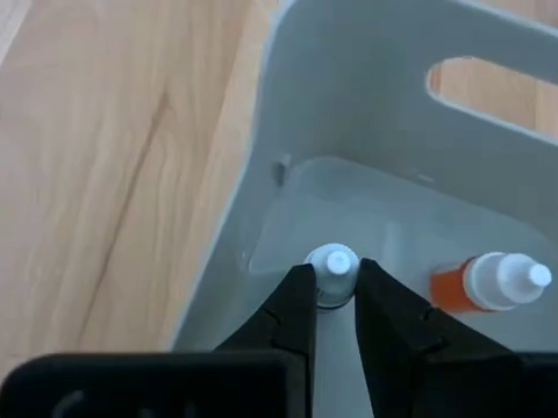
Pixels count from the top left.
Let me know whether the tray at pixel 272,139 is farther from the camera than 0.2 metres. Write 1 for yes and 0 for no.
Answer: 0
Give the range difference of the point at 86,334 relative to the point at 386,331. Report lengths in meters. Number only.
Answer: 0.052
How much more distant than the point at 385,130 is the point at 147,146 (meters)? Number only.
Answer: 0.020
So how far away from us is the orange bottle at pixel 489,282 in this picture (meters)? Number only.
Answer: 0.100
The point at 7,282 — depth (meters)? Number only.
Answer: 0.128
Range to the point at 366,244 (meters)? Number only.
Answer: 0.137
